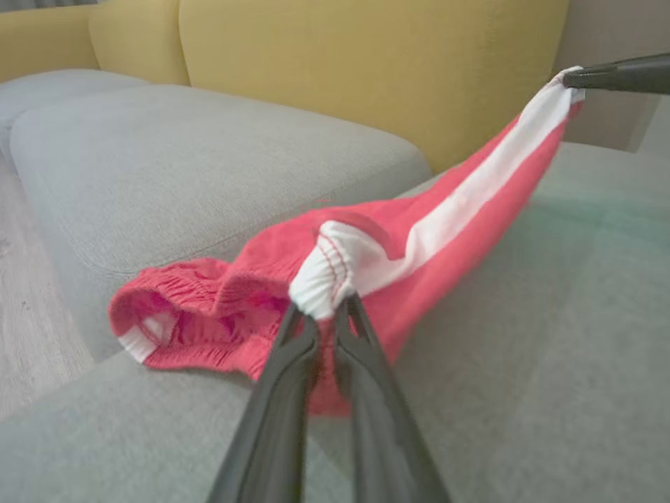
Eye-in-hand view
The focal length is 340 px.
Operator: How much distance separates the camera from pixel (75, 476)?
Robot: It's 13.3 cm away.
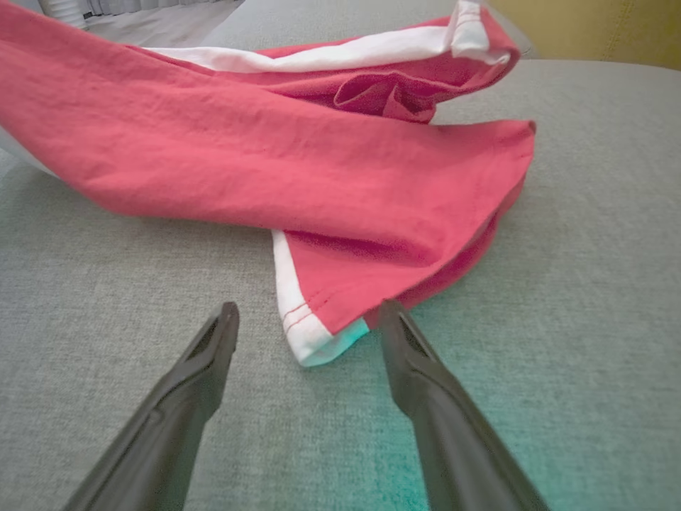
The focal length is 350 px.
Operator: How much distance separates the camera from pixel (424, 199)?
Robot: It's 15.9 cm away.
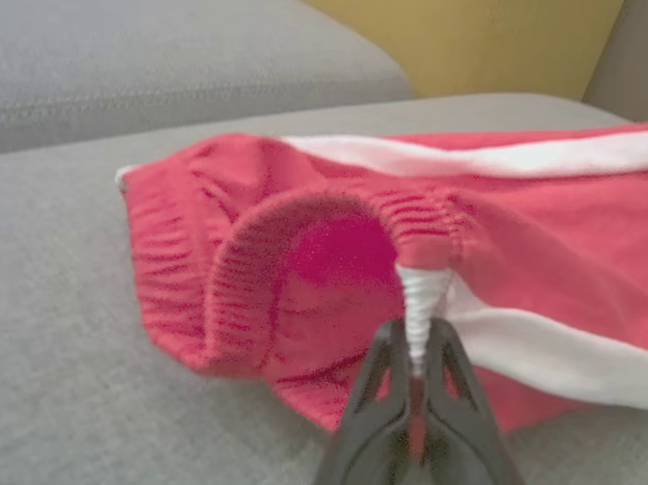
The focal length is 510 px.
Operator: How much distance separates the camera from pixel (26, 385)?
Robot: It's 14.3 cm away.
